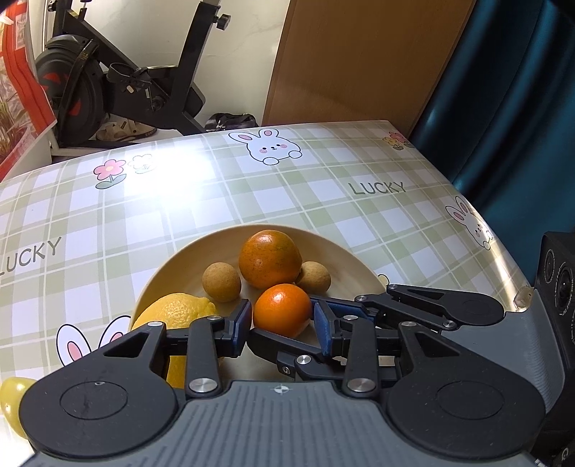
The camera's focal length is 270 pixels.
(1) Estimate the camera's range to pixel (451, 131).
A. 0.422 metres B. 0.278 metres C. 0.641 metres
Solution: A.
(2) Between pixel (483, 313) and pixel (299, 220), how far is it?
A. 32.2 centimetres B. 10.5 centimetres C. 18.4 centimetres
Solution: C.
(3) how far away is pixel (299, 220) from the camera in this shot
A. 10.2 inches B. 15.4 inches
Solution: A.
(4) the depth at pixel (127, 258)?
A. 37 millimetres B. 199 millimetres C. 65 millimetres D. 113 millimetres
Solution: B.
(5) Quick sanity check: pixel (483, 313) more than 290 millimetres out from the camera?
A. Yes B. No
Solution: B.
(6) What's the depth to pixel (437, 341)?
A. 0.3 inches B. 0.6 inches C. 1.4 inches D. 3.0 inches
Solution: D.
